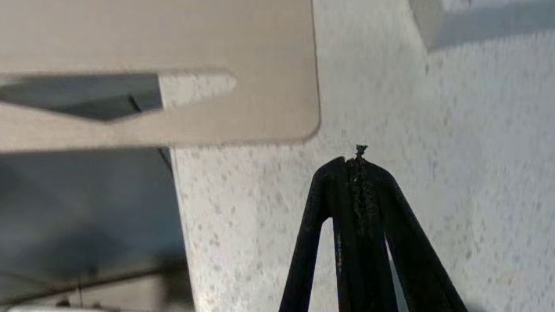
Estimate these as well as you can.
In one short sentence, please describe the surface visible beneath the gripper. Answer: The surface is a pale countertop with a speckled pattern.
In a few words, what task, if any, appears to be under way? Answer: Possibly approaching a flat tan board; unclear
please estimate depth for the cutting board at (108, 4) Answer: 326 millimetres.
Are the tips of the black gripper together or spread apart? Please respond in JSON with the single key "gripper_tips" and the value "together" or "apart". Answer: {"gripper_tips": "together"}
